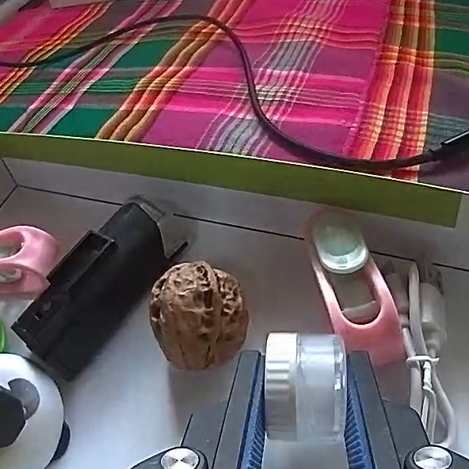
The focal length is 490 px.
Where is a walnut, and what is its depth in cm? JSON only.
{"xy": [197, 314], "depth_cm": 13.0}
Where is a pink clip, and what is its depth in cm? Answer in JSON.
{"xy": [352, 290], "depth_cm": 13.5}
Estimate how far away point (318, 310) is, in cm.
15.3
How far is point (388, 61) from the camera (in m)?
0.249
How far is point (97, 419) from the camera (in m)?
0.136
